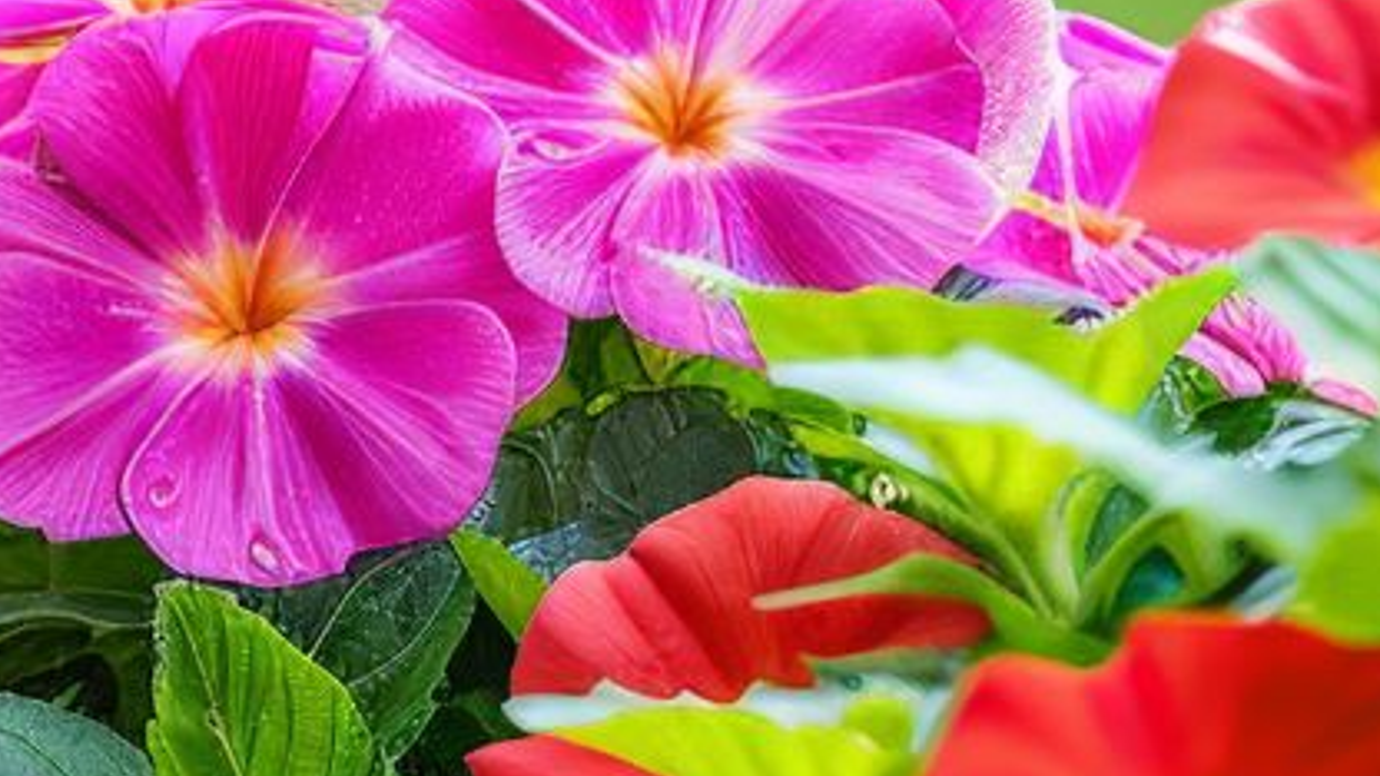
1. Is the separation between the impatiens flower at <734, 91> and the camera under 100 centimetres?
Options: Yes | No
Yes
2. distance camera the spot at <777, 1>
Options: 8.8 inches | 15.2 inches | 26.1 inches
26.1 inches
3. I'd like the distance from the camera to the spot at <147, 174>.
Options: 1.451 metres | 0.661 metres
0.661 metres
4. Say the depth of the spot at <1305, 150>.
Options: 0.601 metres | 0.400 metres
0.601 metres
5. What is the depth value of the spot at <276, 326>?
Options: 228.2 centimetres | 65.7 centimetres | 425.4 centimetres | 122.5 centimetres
65.7 centimetres
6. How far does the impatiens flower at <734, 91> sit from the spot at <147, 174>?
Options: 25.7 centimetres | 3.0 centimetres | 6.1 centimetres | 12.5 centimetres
6.1 centimetres
